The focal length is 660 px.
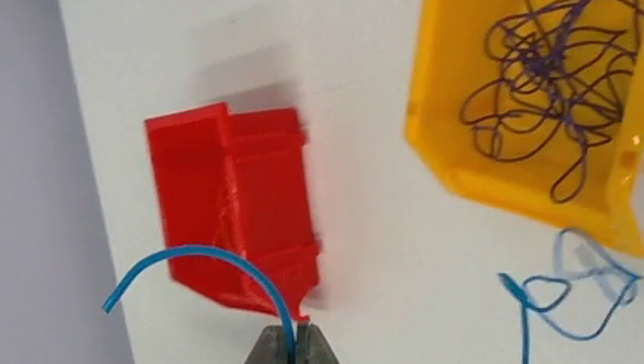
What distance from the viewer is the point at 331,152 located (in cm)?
50.8

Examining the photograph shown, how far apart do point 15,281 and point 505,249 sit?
64.5 cm

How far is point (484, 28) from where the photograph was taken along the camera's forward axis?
0.351 meters

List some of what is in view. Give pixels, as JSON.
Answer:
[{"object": "thin blue cable", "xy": [525, 355]}]

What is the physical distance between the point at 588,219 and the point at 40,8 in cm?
76.1

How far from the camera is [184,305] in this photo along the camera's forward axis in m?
0.720

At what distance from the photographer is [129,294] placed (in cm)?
82.3

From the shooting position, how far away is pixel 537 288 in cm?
39.5

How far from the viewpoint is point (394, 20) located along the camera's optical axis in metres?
0.446

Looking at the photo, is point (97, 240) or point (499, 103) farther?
point (97, 240)

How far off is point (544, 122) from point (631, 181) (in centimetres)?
10.3

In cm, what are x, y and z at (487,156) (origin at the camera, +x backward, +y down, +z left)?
(-37.8, -1.4, -9.3)

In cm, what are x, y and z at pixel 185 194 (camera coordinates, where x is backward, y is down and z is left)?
(-57.7, 1.1, 12.3)

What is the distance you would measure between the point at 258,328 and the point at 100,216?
0.365 m

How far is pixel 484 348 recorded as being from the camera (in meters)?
0.431

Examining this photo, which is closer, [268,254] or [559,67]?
[559,67]

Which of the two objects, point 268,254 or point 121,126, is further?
point 121,126

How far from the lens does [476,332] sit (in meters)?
0.433
